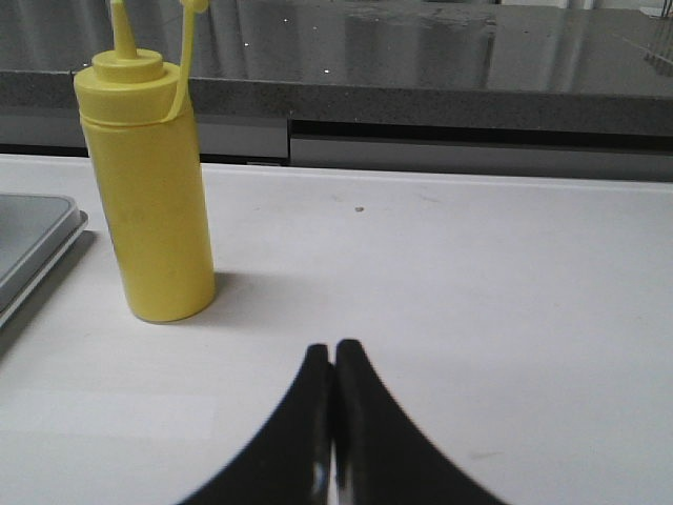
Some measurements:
Input: Measured from the camera, is pixel (465, 432) farther than pixel (420, 146)? Return a boolean.
Output: false
Input: I'd like the distance from the camera to pixel (259, 143). Use centimetres. Round it. Say it as you would aloud.
Output: fifty-eight centimetres
Input: Work out how far pixel (27, 306) is from the camera's viewpoint. Use centimetres. Round it. Say it as you would aloud.
Output: thirty-seven centimetres
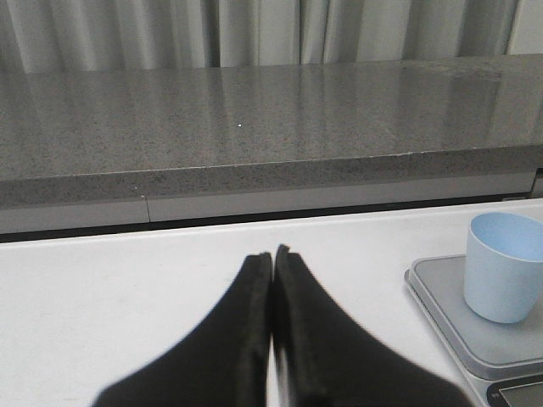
Input: Measured from the camera, is pixel (188, 22) farther than pixel (530, 269)? Return a boolean.
Output: true
Input: I'd like the distance from the camera to pixel (454, 144). Use centimetres. Round it. Say it as you would aloud.
Output: sixty-two centimetres
Input: Work out how far pixel (59, 118) is from the camera's viewpoint. Use centimetres. Round it. Say it as you would aloud.
Output: seventy-four centimetres
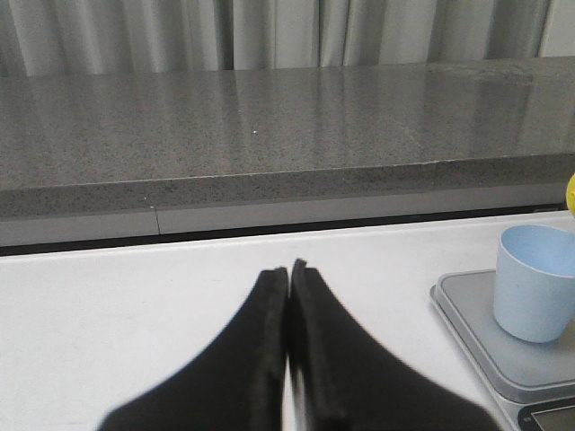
Input: Measured from the camera, is pixel (500, 298) farther than pixel (42, 195)? Return a boolean.
Output: false
Input: I'd like the distance from the camera to pixel (61, 163). Use centimetres. Round it. Say it as you would aloud.
Output: sixty centimetres
Input: Work out how far pixel (281, 154) is from the camera's viewpoint. Use centimetres. Round it. Say it as you would aloud.
Output: sixty-two centimetres
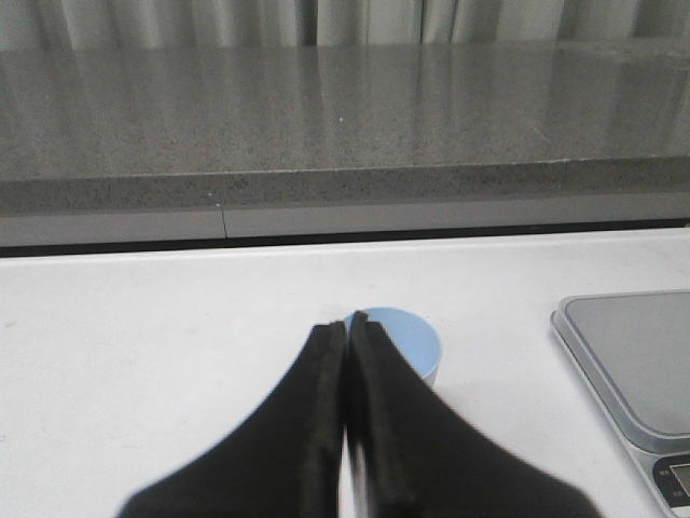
Input: Measured from the camera, is pixel (529, 237) farther than pixel (483, 23)? Return a boolean.
Output: false
Input: I'd like the distance from the camera to pixel (633, 277). Use centimetres. Round it. Say it as you would aloud.
Output: fifty-five centimetres
Input: Work out how far pixel (343, 339) is from the camera's viewpoint. Use centimetres. Round it. Say it as you would aloud.
Output: twelve centimetres
